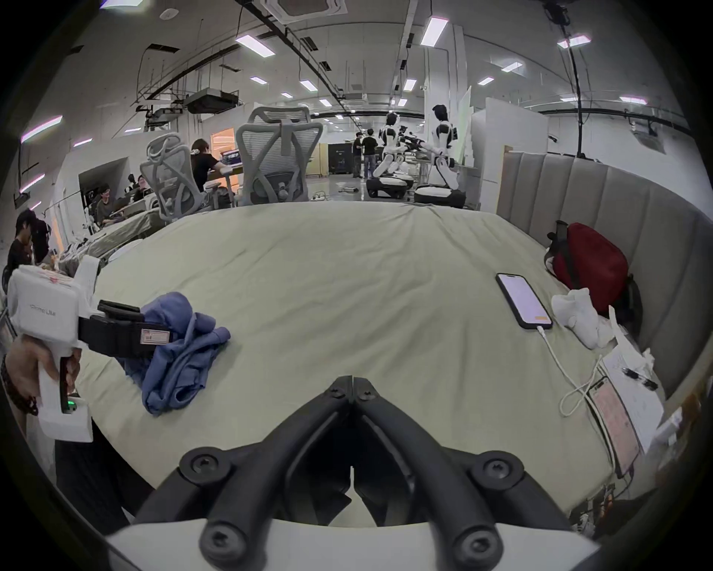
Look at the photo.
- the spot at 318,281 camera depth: 0.391 m
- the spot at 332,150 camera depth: 6.062 m
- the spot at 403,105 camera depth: 5.268 m
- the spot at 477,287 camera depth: 0.367 m
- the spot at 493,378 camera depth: 0.209 m
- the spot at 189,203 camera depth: 1.269 m
